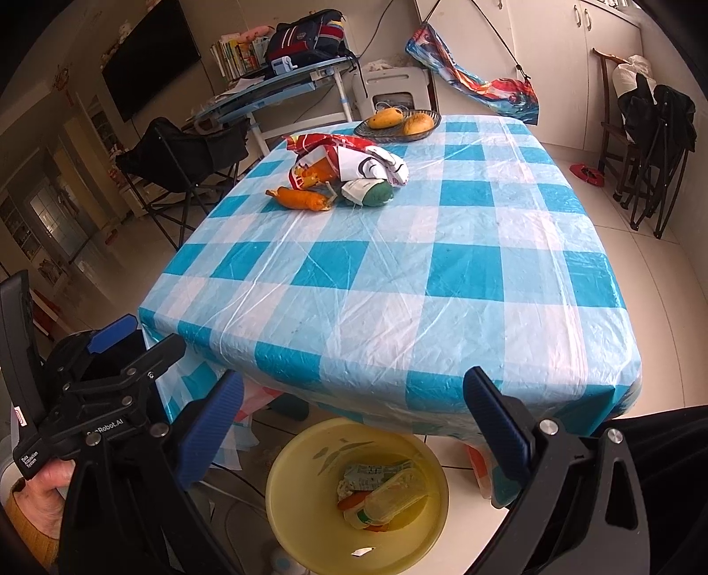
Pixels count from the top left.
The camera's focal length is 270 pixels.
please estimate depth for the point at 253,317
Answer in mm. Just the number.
204
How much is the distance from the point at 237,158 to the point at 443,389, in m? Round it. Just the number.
1.22
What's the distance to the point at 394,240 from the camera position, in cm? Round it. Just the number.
22
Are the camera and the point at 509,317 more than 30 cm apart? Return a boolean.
False
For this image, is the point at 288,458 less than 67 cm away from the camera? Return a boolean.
True
